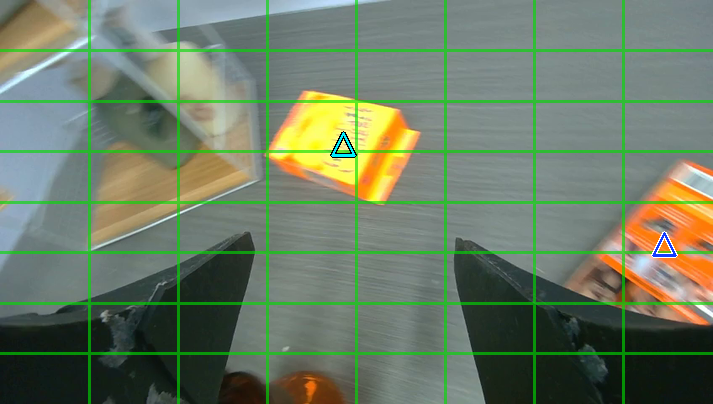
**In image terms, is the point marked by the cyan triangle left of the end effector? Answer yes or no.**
Yes.

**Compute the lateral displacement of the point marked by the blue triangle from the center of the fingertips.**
Around 9.7 inches right.

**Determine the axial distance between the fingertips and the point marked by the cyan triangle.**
The point marked by the cyan triangle: 9.2 inches.

